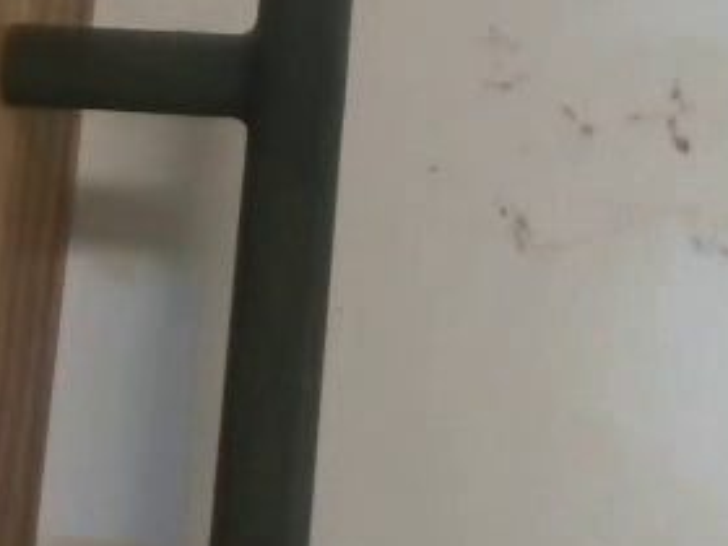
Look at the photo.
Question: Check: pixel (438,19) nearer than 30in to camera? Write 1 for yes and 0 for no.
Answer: 1

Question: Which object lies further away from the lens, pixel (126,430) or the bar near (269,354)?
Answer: pixel (126,430)

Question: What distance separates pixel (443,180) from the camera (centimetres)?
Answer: 31.5cm

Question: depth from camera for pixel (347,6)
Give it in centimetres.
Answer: 25.4cm

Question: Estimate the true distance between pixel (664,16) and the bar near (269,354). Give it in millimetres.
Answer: 128mm

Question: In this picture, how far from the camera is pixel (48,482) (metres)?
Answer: 0.302m

